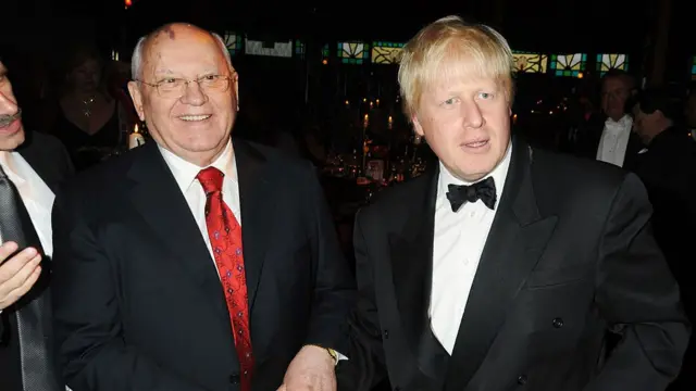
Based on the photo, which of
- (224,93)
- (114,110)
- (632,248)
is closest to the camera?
(632,248)

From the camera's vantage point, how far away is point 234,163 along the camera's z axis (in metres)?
2.00

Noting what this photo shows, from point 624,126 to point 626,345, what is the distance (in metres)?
4.64

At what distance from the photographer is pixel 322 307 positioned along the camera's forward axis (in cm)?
200

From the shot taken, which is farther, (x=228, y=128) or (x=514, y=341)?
(x=228, y=128)

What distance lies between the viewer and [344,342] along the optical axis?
1.96 meters

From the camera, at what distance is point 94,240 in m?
1.76

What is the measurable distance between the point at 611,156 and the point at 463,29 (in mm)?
4610

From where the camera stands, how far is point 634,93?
5.57 meters

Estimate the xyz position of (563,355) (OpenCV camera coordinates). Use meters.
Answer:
(0.52, 0.39, 1.61)

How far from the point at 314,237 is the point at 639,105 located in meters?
3.89

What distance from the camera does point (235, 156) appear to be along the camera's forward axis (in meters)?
2.02

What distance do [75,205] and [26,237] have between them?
24 cm

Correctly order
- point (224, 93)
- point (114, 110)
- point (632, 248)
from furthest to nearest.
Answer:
point (114, 110), point (224, 93), point (632, 248)

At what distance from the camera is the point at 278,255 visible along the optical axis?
1911 millimetres

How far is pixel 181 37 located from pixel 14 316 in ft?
3.05

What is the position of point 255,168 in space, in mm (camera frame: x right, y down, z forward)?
(-280, -80, 2012)

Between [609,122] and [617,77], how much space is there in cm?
40

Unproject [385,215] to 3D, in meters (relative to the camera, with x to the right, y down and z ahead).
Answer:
(0.11, 0.06, 1.92)

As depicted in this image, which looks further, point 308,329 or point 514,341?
point 308,329

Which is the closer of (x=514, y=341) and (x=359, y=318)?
(x=514, y=341)

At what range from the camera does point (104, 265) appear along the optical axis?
1.75m

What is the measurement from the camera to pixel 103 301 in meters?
1.74
